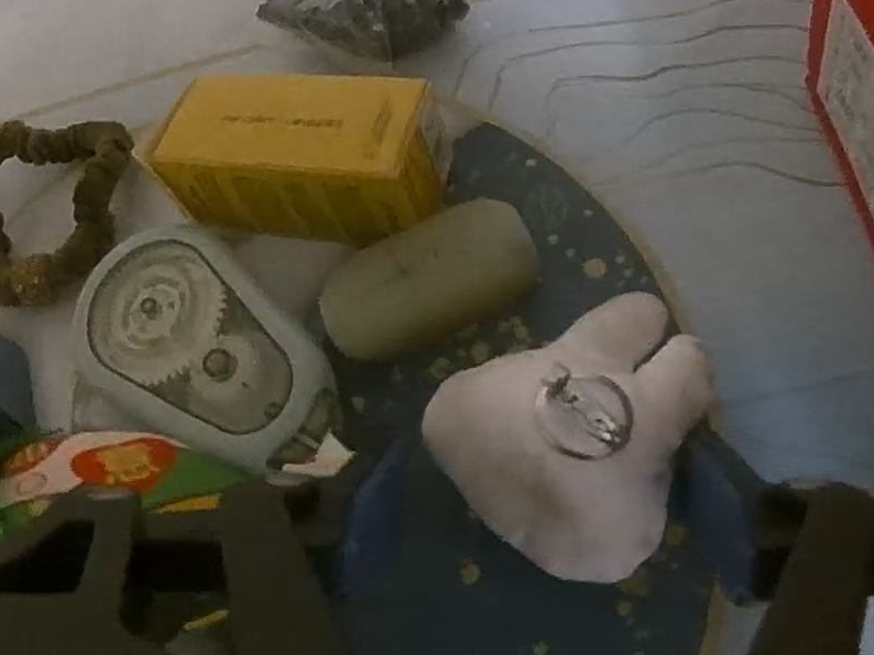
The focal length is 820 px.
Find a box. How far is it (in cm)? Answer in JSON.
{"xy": [308, 156], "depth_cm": 18.4}
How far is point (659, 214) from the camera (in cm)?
20.4
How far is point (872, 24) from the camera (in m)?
0.16
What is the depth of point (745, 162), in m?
0.21
